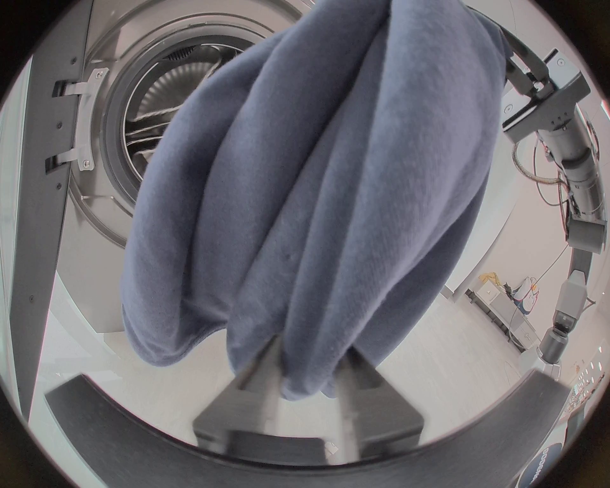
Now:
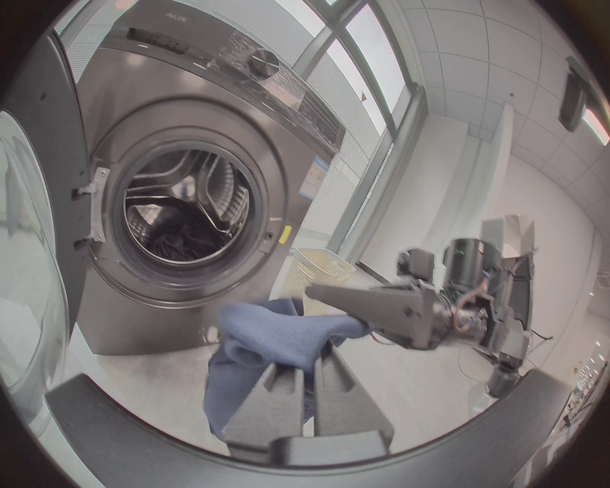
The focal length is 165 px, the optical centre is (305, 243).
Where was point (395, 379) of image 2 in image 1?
[428, 346]
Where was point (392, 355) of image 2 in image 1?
[423, 321]
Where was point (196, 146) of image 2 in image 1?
[229, 33]
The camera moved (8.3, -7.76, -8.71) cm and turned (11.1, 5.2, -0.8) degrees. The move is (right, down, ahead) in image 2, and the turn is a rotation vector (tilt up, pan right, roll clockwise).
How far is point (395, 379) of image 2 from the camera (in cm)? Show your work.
In image 1: (428, 346)
Lens distortion: too large to triangulate
Depth by eye ~ 66.6 cm
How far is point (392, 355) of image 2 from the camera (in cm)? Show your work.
In image 1: (423, 321)
Lens distortion: too large to triangulate
Depth by eye ~ 85.7 cm
